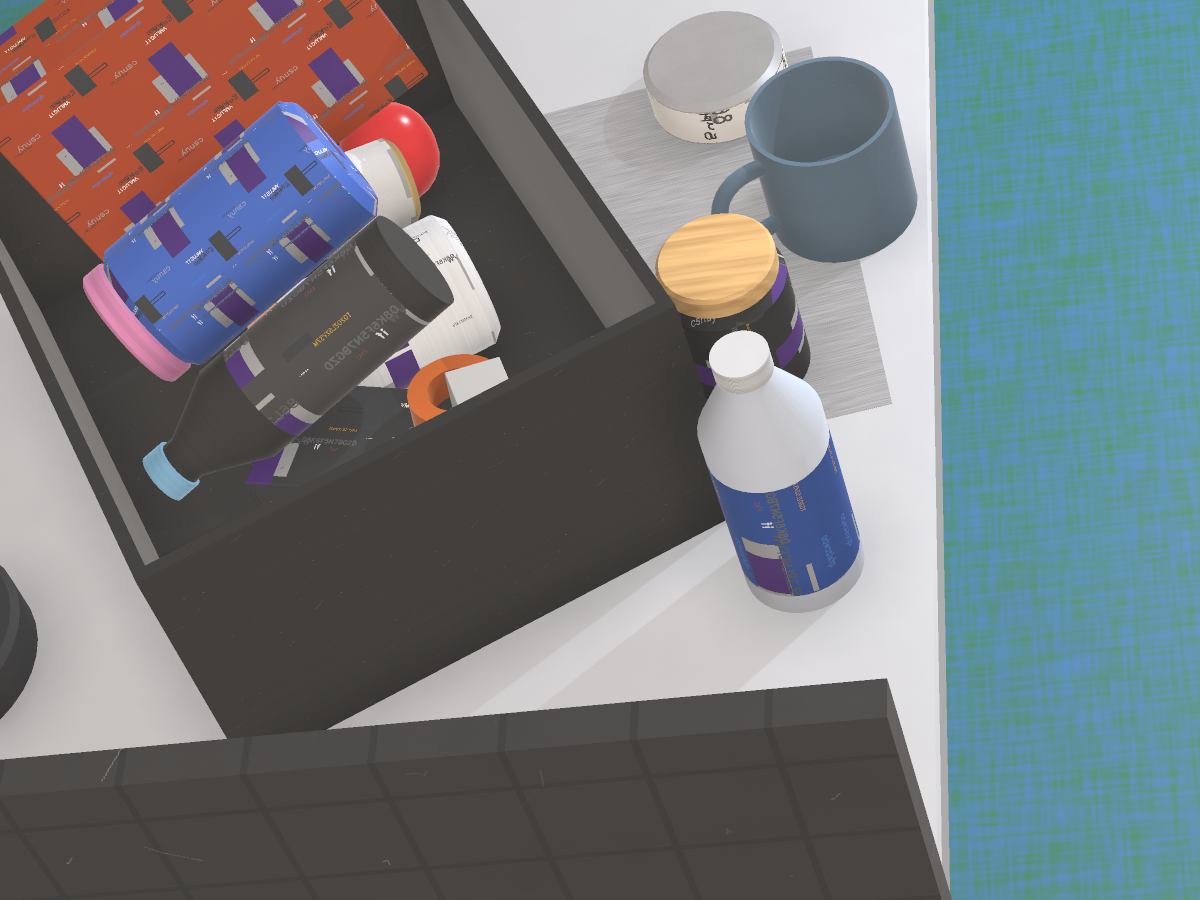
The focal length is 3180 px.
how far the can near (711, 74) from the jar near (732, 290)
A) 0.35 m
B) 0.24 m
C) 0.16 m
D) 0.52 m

B

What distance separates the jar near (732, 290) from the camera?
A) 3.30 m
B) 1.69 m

B

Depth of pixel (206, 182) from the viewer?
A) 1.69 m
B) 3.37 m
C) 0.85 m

A

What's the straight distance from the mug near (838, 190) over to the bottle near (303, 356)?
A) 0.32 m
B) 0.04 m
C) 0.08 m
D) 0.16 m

A

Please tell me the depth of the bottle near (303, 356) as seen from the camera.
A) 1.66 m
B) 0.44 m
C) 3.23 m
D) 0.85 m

A

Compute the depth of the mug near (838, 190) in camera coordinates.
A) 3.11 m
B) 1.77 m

B

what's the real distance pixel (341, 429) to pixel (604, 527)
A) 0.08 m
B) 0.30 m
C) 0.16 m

C

